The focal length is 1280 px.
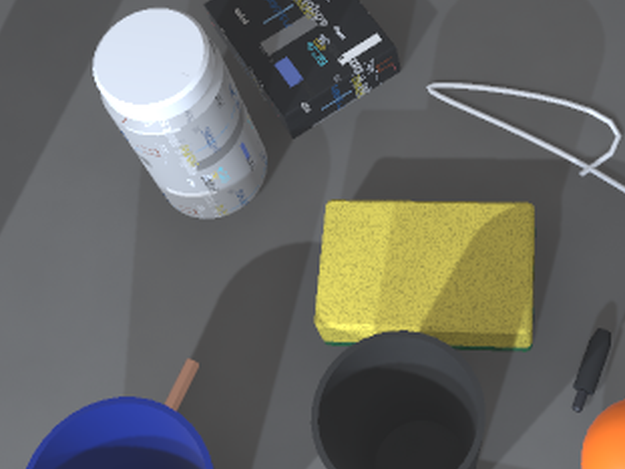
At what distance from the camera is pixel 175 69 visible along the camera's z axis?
1.969ft

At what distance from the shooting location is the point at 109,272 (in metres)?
0.710

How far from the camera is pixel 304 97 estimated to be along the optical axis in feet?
2.292

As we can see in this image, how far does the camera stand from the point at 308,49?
0.710 metres

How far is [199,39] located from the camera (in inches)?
23.80

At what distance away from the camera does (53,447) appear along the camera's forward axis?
584 millimetres

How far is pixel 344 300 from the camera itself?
645mm

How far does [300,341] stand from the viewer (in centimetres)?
67.5

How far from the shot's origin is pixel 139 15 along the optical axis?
2.020 feet
